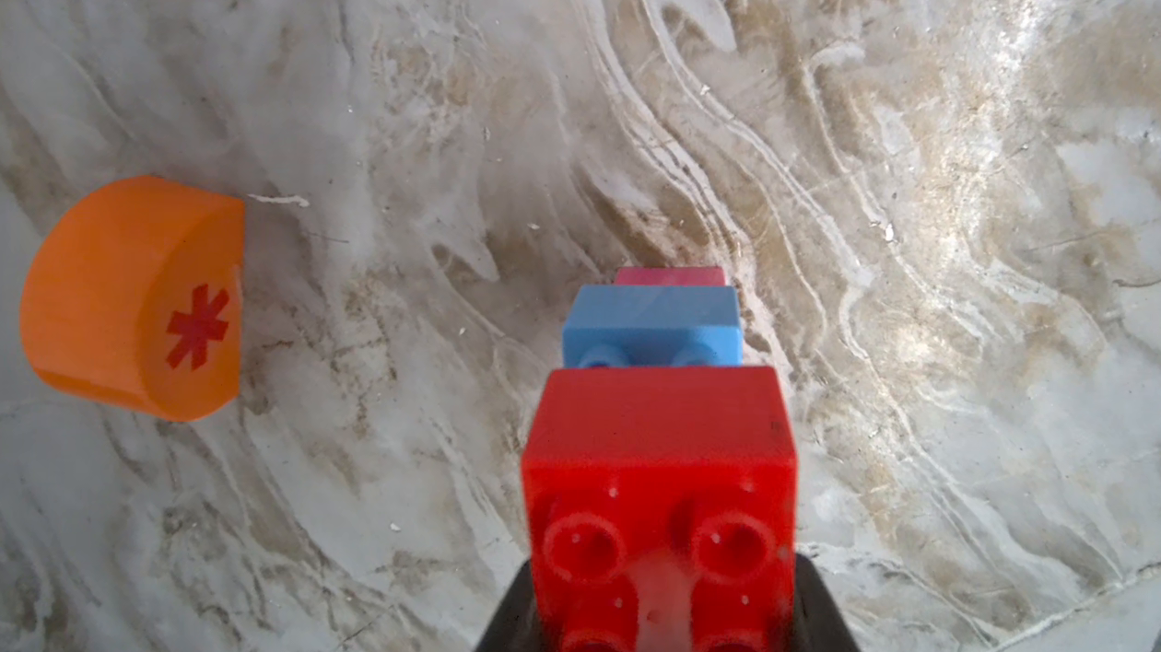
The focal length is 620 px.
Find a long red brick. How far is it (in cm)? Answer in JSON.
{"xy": [658, 456], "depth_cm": 7.0}
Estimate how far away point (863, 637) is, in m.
0.218
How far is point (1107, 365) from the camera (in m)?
0.187
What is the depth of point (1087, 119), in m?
0.169
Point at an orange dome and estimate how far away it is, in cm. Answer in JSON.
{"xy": [130, 298], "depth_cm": 15.9}
